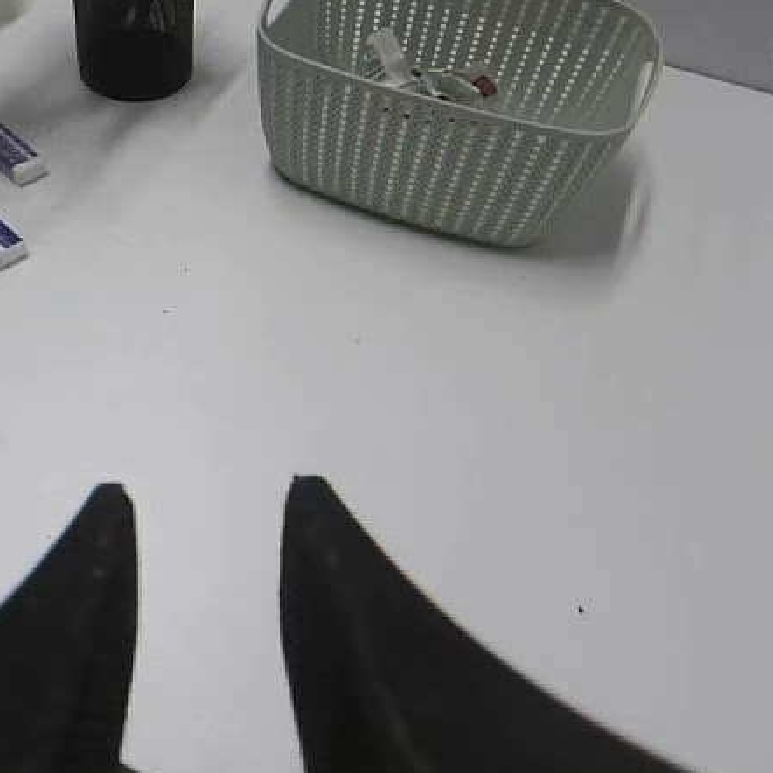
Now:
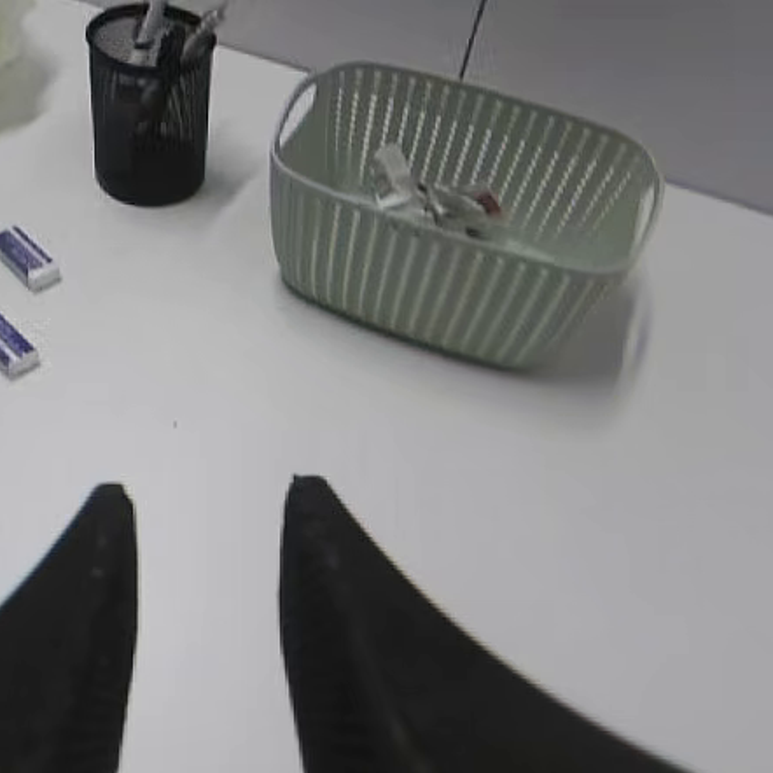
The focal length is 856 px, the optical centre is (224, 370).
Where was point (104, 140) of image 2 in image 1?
[86, 31]
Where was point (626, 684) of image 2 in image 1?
[625, 544]
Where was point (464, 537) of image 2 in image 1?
[461, 411]
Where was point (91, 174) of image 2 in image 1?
[75, 71]
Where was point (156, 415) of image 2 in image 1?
[148, 303]
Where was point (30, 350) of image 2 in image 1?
[17, 242]
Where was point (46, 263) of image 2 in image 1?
[31, 157]
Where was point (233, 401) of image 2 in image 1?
[226, 288]
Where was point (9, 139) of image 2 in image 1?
out of view
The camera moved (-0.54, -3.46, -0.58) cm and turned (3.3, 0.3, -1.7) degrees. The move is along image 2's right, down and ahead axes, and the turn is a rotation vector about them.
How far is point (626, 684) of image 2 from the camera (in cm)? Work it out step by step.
In image 1: (625, 544)
Lens distortion: small
With the camera's turn undone = (625, 544) rotated by (-3.3, -0.3, 1.7) degrees = (619, 607)
Parallax in y = 607 - 684 = -77 px
Pixels from centre = 607 - 370 = 237 px
Depth = (focal length · move down - pixels from centre · move ahead) / parallax = (856 · (-3.46) - 237 · (-0.58)) / (-77) = (-2961.76 - (-137.46)) / (-77) = -2824.3 / (-77) = 36.7 cm
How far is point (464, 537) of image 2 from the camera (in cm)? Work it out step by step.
In image 1: (461, 411)
Lens distortion: small
With the camera's turn undone = (461, 411) rotated by (-3.3, -0.3, 1.7) degrees = (455, 467)
Parallax in y = 467 - 537 = -70 px
Pixels from centre = 467 - 370 = 97 px
Depth = (focal length · move down - pixels from centre · move ahead) / parallax = (856 · (-3.46) - 97 · (-0.58)) / (-70) = (-2961.76 - (-56.26)) / (-70) = -2905.5 / (-70) = 41.5 cm
